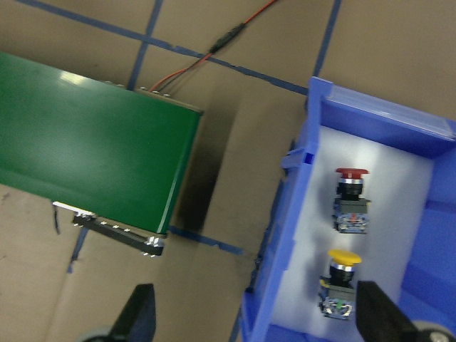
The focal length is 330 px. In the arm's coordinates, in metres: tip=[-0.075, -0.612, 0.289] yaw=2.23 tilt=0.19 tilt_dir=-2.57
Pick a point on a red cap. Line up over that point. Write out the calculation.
Red cap: at (350, 174)
Going straight down, the gripper lands at: (236, 230)
Error right in the picture ≈ 0.136 m
Error up in the picture ≈ 0.069 m
Picture right, in the arm's axes = (cos(yaw), sin(yaw)) = (cos(2.23), sin(2.23)) = (-0.612, 0.790)
Picture up, in the arm's axes = (-sin(yaw), cos(yaw)) = (-0.790, -0.612)
Move = error right × picture right + error up × picture up = 0.136 × (-0.612, 0.790) + 0.069 × (-0.790, -0.612) = (-0.138, 0.065) m
Target = tip + move = (-0.075, -0.612) + (-0.138, 0.065) = (-0.213, -0.547) m
Length of the move = √((-0.138)² + 0.065²) = 0.153 m
Lined up before the move (within 0.02 m)? 0.153 ≥ 0.02, so no
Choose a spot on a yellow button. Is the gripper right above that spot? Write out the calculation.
Yellow button: at (345, 258)
Going straight down, the gripper lands at: (236, 230)
Error right in the picture ≈ 0.126 m
Error up in the picture ≈ -0.029 m
Picture right, in the arm's axes = (cos(yaw), sin(yaw)) = (cos(2.23), sin(2.23)) = (-0.612, 0.790)
Picture up, in the arm's axes = (-sin(yaw), cos(yaw)) = (-0.790, -0.612)
Move = error right × picture right + error up × picture up = 0.126 × (-0.612, 0.790) + (-0.029) × (-0.790, -0.612) = (-0.054, 0.117) m
Target = tip + move = (-0.075, -0.612) + (-0.054, 0.117) = (-0.129, -0.495) m
Length of the move = √((-0.054)² + 0.117²) = 0.129 m
Lined up (within 0.02 m)? 0.129 ≥ 0.02, so no
